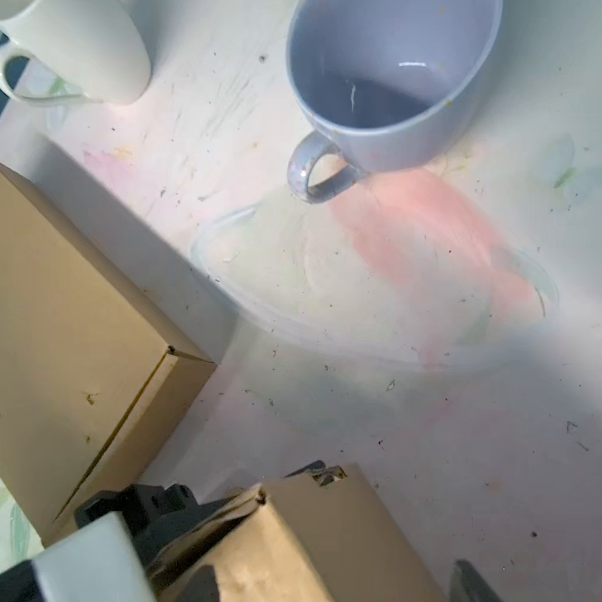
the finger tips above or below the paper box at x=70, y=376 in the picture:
below
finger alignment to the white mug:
18.7 centimetres to the left and 15.7 centimetres up
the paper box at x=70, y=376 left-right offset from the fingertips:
18.3 centimetres to the left
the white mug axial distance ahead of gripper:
30.4 centimetres
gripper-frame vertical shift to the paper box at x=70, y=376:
5.6 centimetres down
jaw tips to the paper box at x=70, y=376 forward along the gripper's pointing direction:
19.3 centimetres
